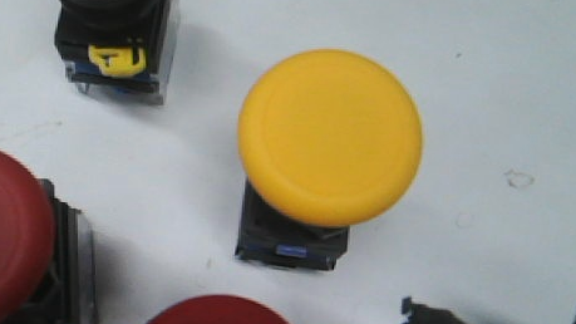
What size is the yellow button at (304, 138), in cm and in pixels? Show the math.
Physical size ≈ 3.7 cm
Opposite edges: (239, 138), (421, 138)
Size in pixels = 421 - 239 = 182 px
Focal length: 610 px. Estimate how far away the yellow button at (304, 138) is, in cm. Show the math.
Distance = focal length · physical size / size in pixels = 610 · 3.7 / 182 = 12.4 cm
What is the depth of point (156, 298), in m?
0.191
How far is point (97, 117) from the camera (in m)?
0.205
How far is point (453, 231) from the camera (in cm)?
19.9
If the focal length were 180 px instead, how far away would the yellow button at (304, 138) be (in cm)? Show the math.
Distance = focal length · physical size / size in pixels = 180 · 3.7 / 182 = 3.7 cm
